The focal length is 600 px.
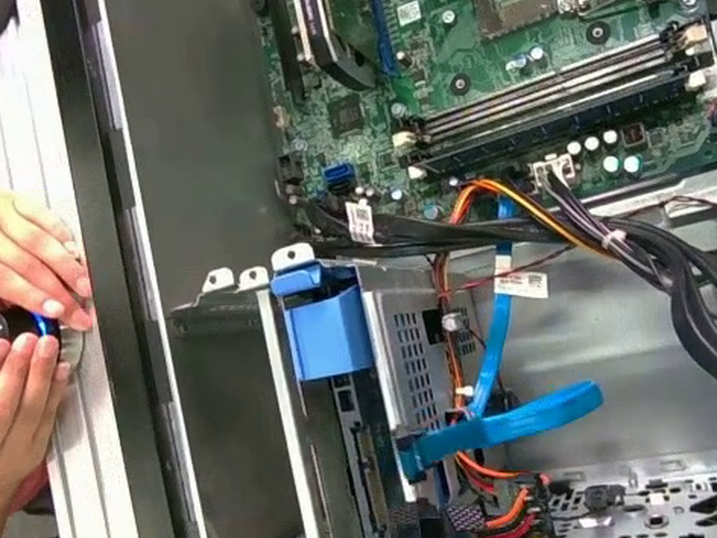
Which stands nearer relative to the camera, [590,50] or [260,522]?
[260,522]

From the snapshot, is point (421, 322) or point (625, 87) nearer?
point (421, 322)

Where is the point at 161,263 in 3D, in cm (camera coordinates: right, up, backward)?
(-7.7, 0.2, -24.3)

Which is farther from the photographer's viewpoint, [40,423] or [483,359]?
[40,423]

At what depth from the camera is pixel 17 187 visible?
53.3cm

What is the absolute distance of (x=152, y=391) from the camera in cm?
22.9

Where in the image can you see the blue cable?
[511, 420]

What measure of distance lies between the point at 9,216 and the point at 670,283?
47.7 cm

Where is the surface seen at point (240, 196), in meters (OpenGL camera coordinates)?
(-0.064, 0.039, -0.334)

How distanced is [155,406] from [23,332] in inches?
11.51

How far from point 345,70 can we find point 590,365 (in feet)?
0.667

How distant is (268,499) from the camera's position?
0.287m

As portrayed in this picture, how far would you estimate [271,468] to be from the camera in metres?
0.298

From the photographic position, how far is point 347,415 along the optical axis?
21.3 cm

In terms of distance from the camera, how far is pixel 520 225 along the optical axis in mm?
274

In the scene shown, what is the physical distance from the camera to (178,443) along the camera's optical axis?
228mm

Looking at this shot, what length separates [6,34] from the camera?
21.30 inches

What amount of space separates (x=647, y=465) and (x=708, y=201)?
0.140 meters
